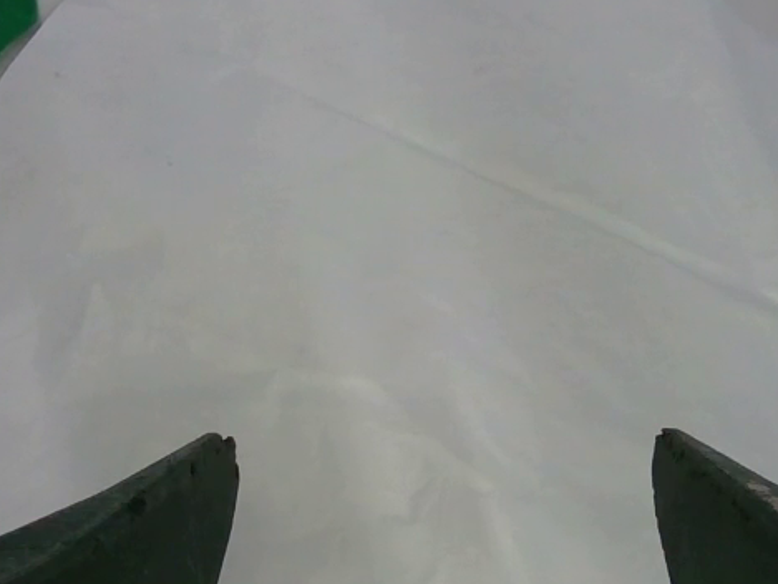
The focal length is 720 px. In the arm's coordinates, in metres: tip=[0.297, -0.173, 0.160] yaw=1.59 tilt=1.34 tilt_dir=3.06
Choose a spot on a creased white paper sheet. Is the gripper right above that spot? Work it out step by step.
Creased white paper sheet: at (427, 219)
Going straight down, the gripper lands at: (292, 561)
Offset right in the picture ≈ 0.052 m
Offset up in the picture ≈ 0.168 m
Picture right, in the arm's axes = (cos(yaw), sin(yaw)) = (cos(1.59), sin(1.59)) = (-0.019, 1.000)
Picture up, in the arm's axes = (-sin(yaw), cos(yaw)) = (-1.000, -0.019)
Move = offset right * picture right + offset up * picture up = 0.052 * (-0.019, 1.000) + 0.168 * (-1.000, -0.019) = (-0.169, 0.049) m
New position = tip + move = (0.297, -0.173) + (-0.169, 0.049) = (0.128, -0.124) m
Length of the move = sqrt((-0.169)^2 + 0.049^2) = 0.176 m
Lined up (within 0.02 m)? 0.176 >= 0.02, so no
